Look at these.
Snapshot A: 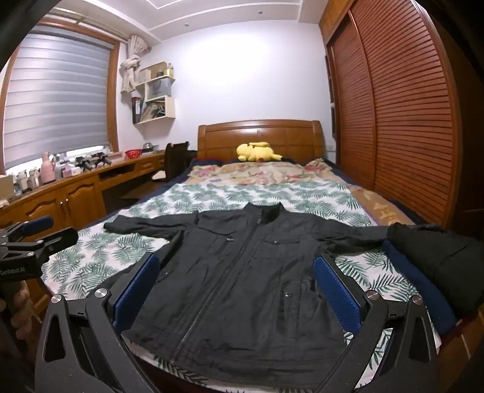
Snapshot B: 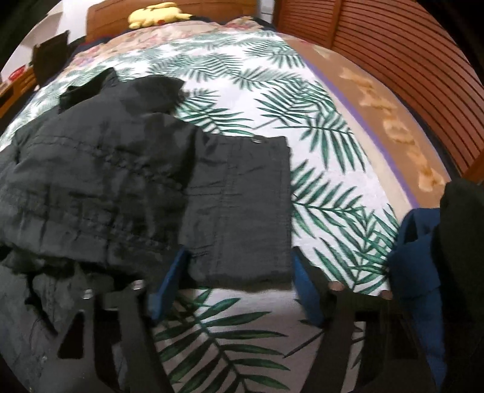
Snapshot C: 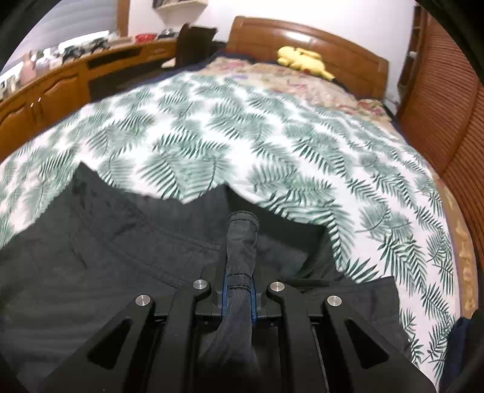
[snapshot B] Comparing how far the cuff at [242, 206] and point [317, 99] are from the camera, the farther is point [317, 99].
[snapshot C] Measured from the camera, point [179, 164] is 0.30 metres away.
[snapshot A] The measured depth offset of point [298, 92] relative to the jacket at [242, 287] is 1.46 metres.
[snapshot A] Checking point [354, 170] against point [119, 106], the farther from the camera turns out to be point [119, 106].
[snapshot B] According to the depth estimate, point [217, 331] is 0.09 metres from the camera.
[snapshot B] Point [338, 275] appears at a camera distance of 0.11 metres.
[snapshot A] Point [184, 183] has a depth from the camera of 1.43 metres.
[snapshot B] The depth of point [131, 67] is 0.31 metres.
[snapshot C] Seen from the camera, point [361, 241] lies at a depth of 0.23 metres.
